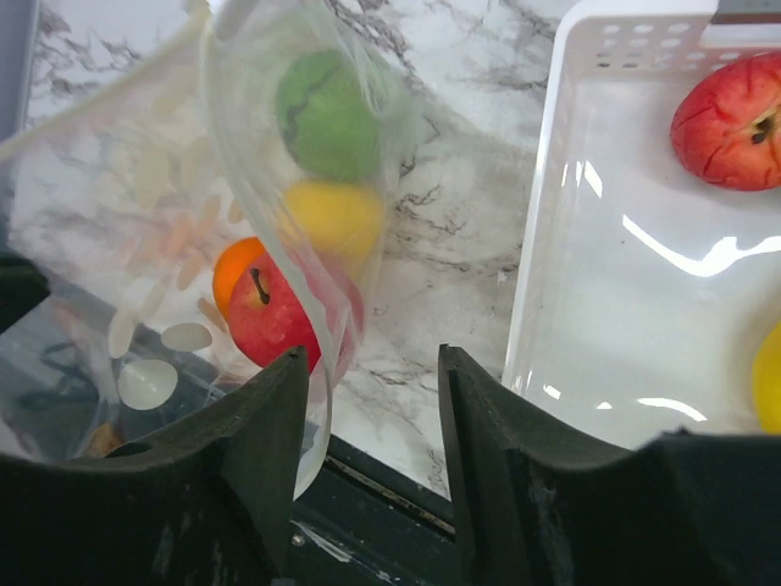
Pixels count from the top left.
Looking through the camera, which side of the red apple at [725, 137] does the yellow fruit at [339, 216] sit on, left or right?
left
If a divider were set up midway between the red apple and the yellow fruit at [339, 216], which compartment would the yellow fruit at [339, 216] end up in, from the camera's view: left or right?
left
